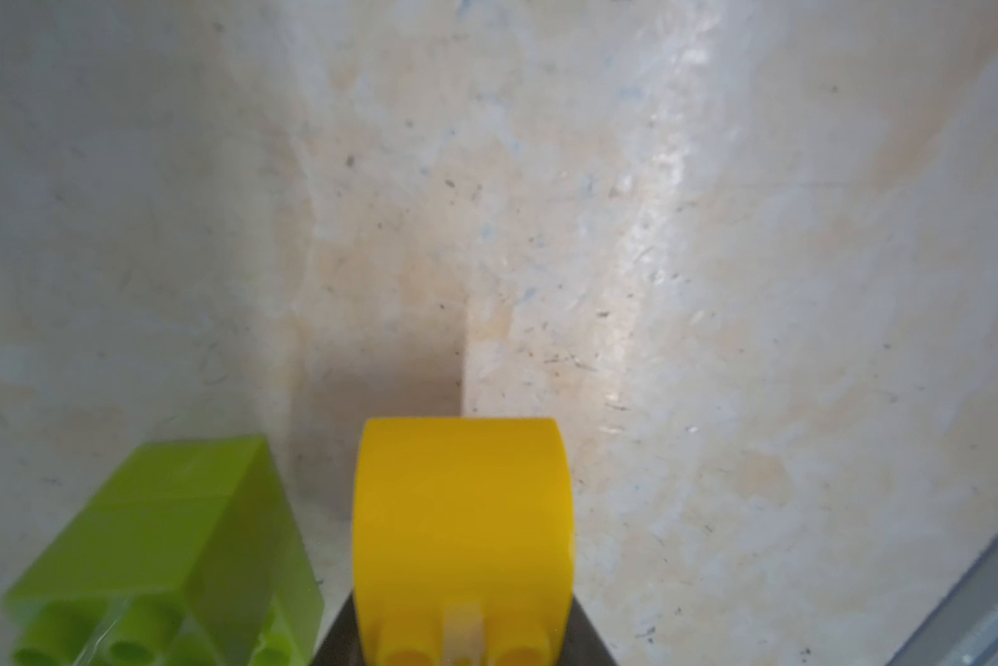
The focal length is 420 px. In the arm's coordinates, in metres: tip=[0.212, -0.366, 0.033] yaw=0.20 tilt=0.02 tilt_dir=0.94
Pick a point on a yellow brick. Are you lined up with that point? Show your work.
Yellow brick: at (463, 524)
Going straight down, the gripper lands at: (448, 514)
Offset right in the image ≈ 0.002 m
Offset up in the image ≈ 0.033 m (measured parallel to the ground, though from here the point appears below the landing spot)
Image right, in the arm's axes = (cos(yaw), sin(yaw)) = (cos(0.20), sin(0.20)) = (0.980, 0.199)
Image up, in the arm's axes = (-sin(yaw), cos(yaw)) = (-0.199, 0.980)
Move = offset right * image right + offset up * image up = 0.002 * (0.980, 0.199) + 0.033 * (-0.199, 0.980) = (-0.005, 0.033) m
Target = tip + move = (0.212, -0.366) + (-0.005, 0.033) = (0.207, -0.333) m
Distance to move = sqrt((-0.005)^2 + 0.033^2) = 0.033 m
Lined up (within 0.02 m)? 0.033 >= 0.02, so no
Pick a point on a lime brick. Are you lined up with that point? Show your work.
Lime brick: at (170, 537)
Going straight down, the gripper lands at: (448, 514)
Offset right in the image ≈ -0.052 m
Offset up in the image ≈ 0.024 m (measured parallel to the ground, though from here the point appears below the landing spot)
Image right, in the arm's axes = (cos(yaw), sin(yaw)) = (cos(0.20), sin(0.20)) = (0.980, 0.199)
Image up, in the arm's axes = (-sin(yaw), cos(yaw)) = (-0.199, 0.980)
Move = offset right * image right + offset up * image up = -0.052 * (0.980, 0.199) + 0.024 * (-0.199, 0.980) = (-0.056, 0.013) m
Target = tip + move = (0.212, -0.366) + (-0.056, 0.013) = (0.156, -0.353) m
Distance to move = sqrt((-0.056)^2 + 0.013^2) = 0.057 m
Lined up (within 0.02 m)? 0.057 >= 0.02, so no
